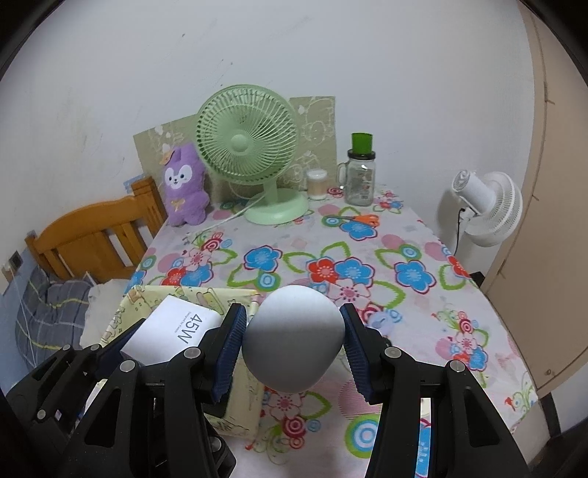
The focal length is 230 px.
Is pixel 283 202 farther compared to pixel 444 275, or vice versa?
pixel 283 202

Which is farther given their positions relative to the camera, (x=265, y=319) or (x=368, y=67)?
(x=368, y=67)

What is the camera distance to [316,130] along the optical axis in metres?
0.567

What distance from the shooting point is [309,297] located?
0.103 m

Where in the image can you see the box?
(183,294)

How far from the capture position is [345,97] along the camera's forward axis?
0.507 metres

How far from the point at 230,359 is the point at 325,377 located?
209mm

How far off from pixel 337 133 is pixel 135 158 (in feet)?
2.019

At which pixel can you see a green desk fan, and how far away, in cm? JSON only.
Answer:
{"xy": [250, 146], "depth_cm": 37.8}

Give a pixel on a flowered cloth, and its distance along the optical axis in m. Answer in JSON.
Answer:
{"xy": [367, 257], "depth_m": 0.411}

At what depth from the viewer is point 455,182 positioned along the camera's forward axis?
1.943 ft

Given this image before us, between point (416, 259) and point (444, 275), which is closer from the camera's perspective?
point (444, 275)

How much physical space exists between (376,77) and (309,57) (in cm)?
19.5

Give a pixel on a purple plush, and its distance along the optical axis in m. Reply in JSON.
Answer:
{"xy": [183, 183], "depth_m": 0.521}

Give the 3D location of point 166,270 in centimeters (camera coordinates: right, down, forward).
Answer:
(-27.2, 3.9, 43.8)

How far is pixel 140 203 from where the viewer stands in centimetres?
57.5

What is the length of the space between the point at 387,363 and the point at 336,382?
21.0 centimetres

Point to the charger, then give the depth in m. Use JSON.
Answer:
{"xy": [176, 327], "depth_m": 0.116}

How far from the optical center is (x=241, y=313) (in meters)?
0.110

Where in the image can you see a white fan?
[484, 205]

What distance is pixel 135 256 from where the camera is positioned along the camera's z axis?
70.5 cm

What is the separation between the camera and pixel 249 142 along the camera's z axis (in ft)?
1.220

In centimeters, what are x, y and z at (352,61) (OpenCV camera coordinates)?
(16.6, -51.8, 43.5)
